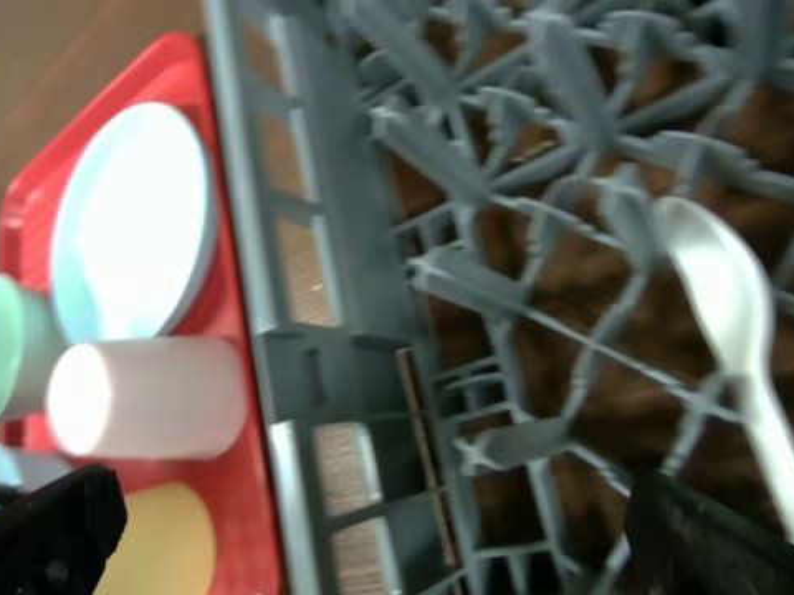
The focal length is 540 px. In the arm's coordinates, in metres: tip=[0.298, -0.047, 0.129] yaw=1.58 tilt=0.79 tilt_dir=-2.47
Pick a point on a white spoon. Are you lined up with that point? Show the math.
White spoon: at (733, 323)
Going straight down, the gripper lands at: (470, 462)
Error right in the image ~ 0.060 m
Error up in the image ~ 0.037 m
Image right, in the arm's axes = (cos(yaw), sin(yaw)) = (cos(1.58), sin(1.58)) = (-0.009, 1.000)
Image up, in the arm's axes = (-sin(yaw), cos(yaw)) = (-1.000, -0.009)
Move = error right * image right + error up * image up = 0.060 * (-0.009, 1.000) + 0.037 * (-1.000, -0.009) = (-0.038, 0.060) m
Target = tip + move = (0.298, -0.047) + (-0.038, 0.060) = (0.260, 0.013) m
Distance to move = sqrt((-0.038)**2 + 0.060**2) = 0.071 m
Lined up (within 0.02 m)? 0.071 >= 0.02, so no
